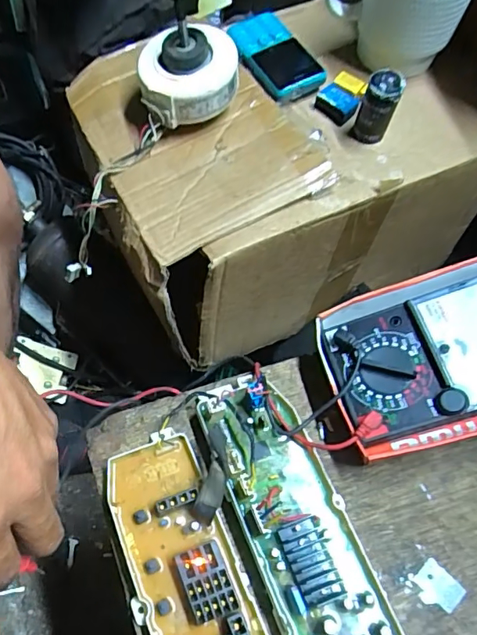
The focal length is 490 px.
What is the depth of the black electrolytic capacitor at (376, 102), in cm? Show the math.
Edges: (392, 70), (360, 143)
Real size ≈ 7.0 cm
Apparent size = √((392 − 360)² + (143 − 70)²) = 80 px
Distance = focal length × real size ÷ apparent size = 490 × 7.0 ÷ 80 = 42.9 cm
